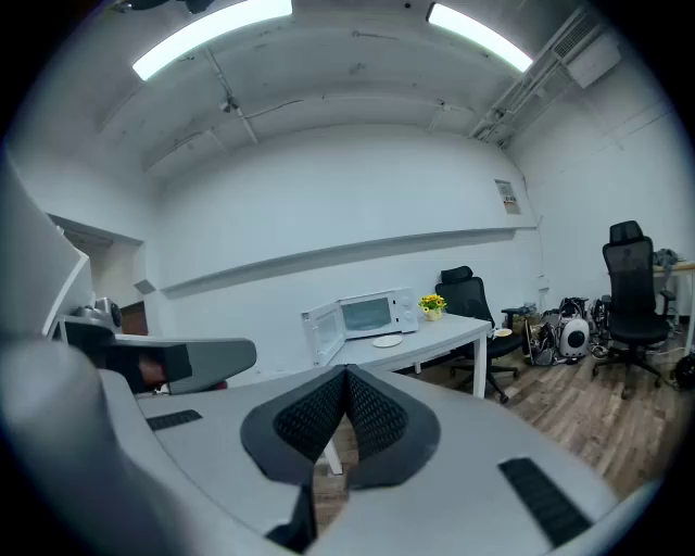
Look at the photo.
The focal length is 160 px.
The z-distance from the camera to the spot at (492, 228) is 1.7 meters.
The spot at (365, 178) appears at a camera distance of 1.6 meters.
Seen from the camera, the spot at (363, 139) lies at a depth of 1.7 meters.
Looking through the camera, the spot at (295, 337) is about 1.6 meters away.
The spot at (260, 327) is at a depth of 1.6 meters.
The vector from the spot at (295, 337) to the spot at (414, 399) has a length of 1.7 meters.
